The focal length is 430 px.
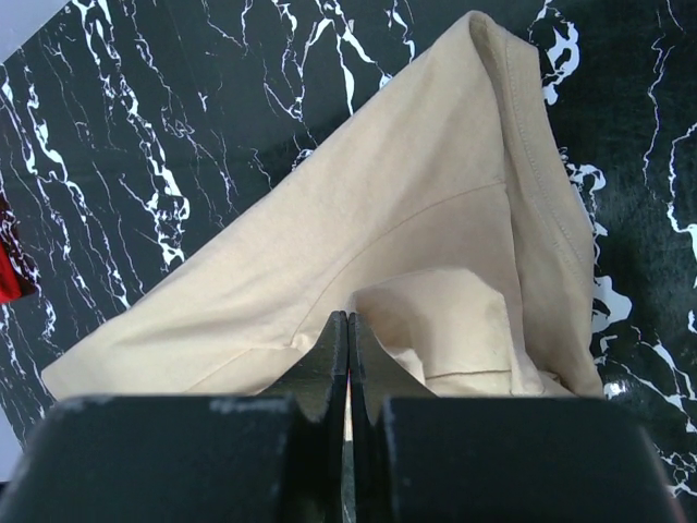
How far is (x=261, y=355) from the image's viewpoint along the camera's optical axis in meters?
0.394

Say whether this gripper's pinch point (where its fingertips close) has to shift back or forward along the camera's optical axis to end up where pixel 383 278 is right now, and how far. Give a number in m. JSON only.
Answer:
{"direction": "forward", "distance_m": 0.166}

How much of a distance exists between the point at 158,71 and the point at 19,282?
0.374 metres

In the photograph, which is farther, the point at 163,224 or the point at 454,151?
the point at 163,224

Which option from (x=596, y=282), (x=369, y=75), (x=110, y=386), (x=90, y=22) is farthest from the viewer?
(x=110, y=386)

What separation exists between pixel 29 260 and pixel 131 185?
0.738 ft

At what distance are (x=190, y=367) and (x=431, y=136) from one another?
13.12 inches

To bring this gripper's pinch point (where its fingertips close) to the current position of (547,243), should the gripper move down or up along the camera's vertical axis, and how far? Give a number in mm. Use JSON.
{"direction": "up", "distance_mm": 33}

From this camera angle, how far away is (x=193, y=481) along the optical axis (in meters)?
0.031

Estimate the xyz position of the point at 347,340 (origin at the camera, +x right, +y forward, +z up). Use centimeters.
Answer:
(-0.1, 11.5, -2.0)

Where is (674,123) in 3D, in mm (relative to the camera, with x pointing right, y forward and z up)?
(173, 226, 76)

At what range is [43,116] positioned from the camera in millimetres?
436

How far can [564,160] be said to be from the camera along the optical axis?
0.830ft

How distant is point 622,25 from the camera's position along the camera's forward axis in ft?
0.734

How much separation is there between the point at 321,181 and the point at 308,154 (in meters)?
0.026

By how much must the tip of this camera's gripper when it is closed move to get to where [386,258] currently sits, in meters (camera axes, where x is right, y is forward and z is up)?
(0.026, 0.161, 0.025)

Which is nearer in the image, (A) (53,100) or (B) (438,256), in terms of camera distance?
(B) (438,256)

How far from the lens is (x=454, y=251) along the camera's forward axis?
0.288 m

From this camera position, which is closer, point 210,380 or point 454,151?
point 454,151

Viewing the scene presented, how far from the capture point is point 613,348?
10.62 inches

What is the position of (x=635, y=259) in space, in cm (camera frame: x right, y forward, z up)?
(16.8, 25.1, 0.4)

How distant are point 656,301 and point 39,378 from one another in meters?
0.719

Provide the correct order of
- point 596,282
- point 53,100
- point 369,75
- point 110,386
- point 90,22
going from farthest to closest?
point 110,386, point 53,100, point 90,22, point 369,75, point 596,282

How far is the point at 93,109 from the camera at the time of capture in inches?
15.87

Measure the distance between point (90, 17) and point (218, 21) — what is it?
0.143m

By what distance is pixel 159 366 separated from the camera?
45.9cm

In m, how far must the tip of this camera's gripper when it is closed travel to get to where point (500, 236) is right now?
0.158
